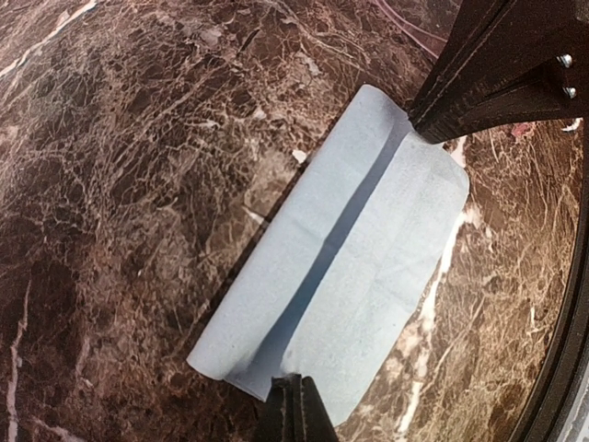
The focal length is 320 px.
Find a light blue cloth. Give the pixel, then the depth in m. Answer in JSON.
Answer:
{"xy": [359, 267], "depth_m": 0.118}

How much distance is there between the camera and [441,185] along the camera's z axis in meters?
0.13

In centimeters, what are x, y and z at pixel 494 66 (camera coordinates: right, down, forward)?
(6.4, -4.7, 7.4)

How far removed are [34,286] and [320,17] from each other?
0.19 metres

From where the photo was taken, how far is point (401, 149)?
0.13 m

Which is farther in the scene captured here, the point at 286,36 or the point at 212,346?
the point at 286,36

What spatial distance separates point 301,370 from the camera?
108 millimetres

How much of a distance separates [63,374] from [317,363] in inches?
4.02

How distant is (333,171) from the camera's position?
0.12m

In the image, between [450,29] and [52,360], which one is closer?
[52,360]

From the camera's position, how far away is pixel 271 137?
12.5 centimetres

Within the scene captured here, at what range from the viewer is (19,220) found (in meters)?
0.10

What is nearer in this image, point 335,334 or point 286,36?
point 335,334

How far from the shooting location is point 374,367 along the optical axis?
0.11 m

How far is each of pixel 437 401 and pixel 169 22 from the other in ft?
0.72

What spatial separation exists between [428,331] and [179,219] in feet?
0.36

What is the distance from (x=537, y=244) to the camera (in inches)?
5.42

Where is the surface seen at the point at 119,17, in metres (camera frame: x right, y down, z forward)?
(-0.089, -0.108, 0.127)
